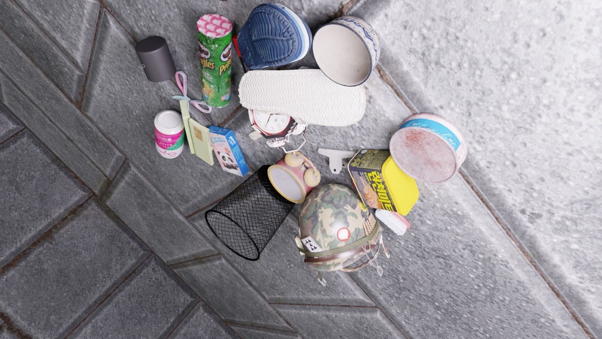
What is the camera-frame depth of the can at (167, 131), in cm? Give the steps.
Edges: (168, 109), (170, 158)
Actual size across the line of sight ~ 15.3 cm
Size in the image = sqrt((170 - 168)**2 + (158 - 109)**2) = 49 px
Focal length ~ 430 px
Distance = focal length * actual size / size in the image = 430 * 15.3 / 49 = 134.3 cm
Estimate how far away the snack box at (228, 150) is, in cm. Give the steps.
Edges: (217, 126), (237, 175)
Actual size across the line of sight ~ 15.5 cm
Size in the image = sqrt((237 - 217)**2 + (175 - 126)**2) = 53 px
Distance = focal length * actual size / size in the image = 430 * 15.5 / 53 = 125.8 cm
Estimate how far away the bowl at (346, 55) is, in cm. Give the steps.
Edges: (346, 15), (346, 86)
Actual size across the line of sight ~ 11.8 cm
Size in the image = 86 - 15 = 71 px
Distance = focal length * actual size / size in the image = 430 * 11.8 / 71 = 71.5 cm
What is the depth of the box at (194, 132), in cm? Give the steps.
Edges: (179, 100), (213, 164)
Actual size across the line of sight ~ 21.0 cm
Size in the image = sqrt((213 - 179)**2 + (164 - 100)**2) = 72 px
Distance = focal length * actual size / size in the image = 430 * 21.0 / 72 = 125.4 cm
